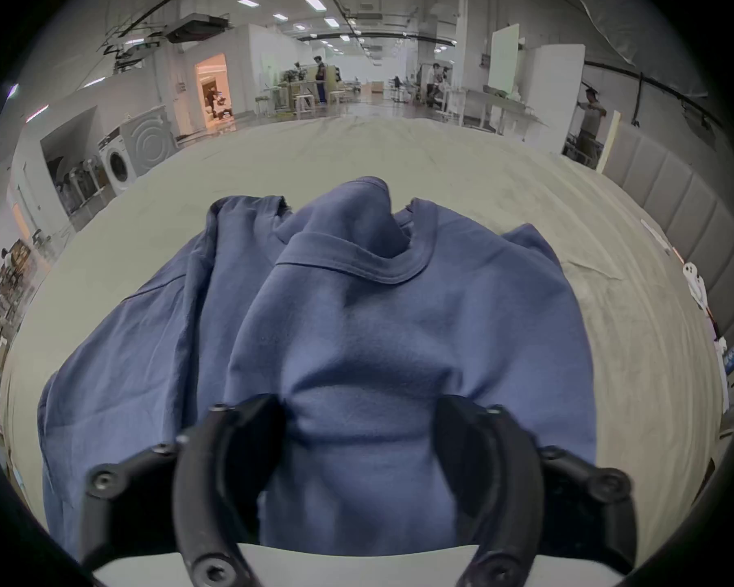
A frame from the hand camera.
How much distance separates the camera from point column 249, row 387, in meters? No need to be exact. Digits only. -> 0.12
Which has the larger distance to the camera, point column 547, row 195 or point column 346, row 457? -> point column 547, row 195
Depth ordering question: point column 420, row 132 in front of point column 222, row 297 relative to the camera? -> no
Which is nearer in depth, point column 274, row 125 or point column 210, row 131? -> point column 274, row 125
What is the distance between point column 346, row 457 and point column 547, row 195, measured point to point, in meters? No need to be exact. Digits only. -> 0.41
